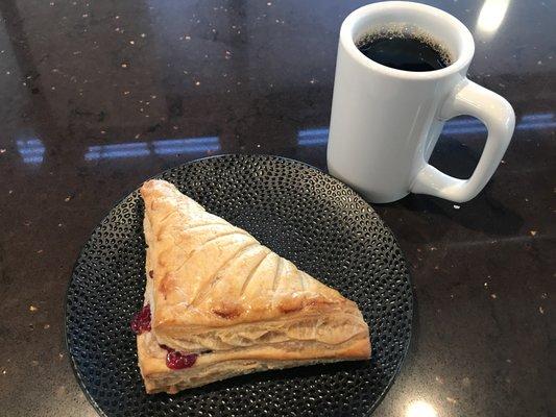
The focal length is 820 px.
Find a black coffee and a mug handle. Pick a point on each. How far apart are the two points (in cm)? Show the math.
Black coffee: at (404, 51), depth ≈ 48.2 cm
Mug handle: at (491, 150), depth ≈ 46.9 cm
Offset across the image ≈ 7.6 cm
Depth offset = 48.2 - 46.9 = 1.3 cm
Straight-line distance = √(offset across the image² + depth offset²) = √(7.6² + 1.3²) = 7.7 cm
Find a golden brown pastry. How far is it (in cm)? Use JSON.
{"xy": [230, 301], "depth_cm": 43.7}
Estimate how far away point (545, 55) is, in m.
0.654
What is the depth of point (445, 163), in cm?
56.9
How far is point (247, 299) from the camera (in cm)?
43.9
